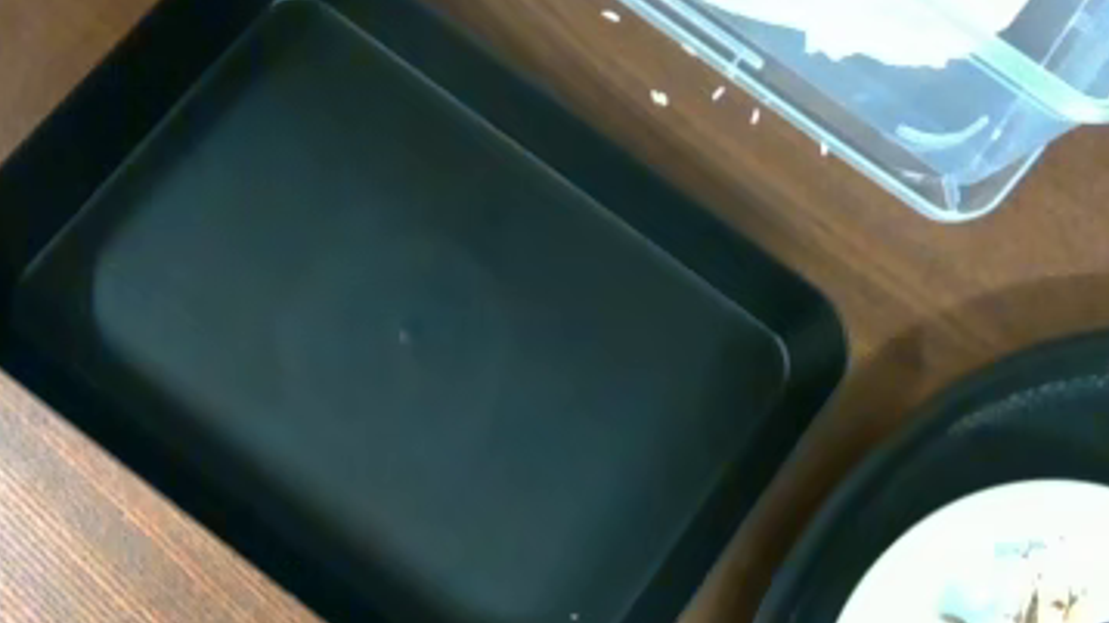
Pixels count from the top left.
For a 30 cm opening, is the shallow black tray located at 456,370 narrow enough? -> yes
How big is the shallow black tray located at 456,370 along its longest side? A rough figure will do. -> 28 cm
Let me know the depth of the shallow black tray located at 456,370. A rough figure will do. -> 37 cm
